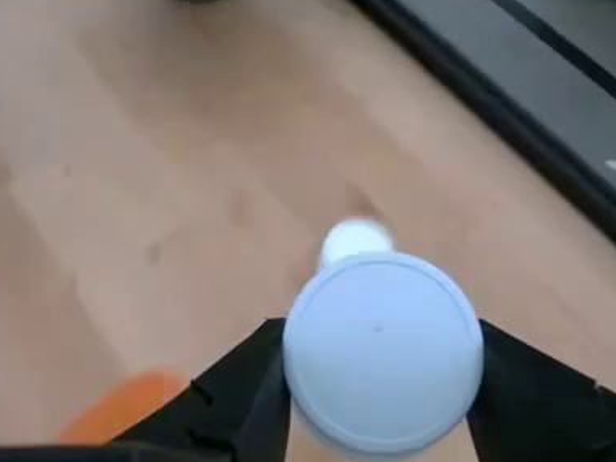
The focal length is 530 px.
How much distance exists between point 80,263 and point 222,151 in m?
0.119

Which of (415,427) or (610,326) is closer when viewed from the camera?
(415,427)

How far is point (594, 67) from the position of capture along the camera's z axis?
158.4 cm

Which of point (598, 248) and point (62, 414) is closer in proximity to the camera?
point (62, 414)

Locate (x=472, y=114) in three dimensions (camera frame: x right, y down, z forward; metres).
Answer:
(0.125, -0.088, 0.398)

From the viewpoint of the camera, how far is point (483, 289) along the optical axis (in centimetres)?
33.2

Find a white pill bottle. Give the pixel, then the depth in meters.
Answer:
(380,354), 0.089 meters

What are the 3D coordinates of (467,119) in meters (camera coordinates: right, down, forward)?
(0.120, -0.084, 0.395)

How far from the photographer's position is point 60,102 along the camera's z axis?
38.1cm

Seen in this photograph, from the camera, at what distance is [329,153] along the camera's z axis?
14.75 inches

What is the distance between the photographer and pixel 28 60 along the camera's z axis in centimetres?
39.7

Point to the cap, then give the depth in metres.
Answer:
[294, 381], 0.089 metres

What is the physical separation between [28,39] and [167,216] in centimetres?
19.1

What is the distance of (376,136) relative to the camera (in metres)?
0.383

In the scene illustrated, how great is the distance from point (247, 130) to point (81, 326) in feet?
0.561

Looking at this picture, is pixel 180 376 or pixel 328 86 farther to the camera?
pixel 328 86

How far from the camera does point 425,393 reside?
8.8 centimetres

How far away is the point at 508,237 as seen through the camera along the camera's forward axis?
1.150 feet

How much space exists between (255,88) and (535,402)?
35.9cm
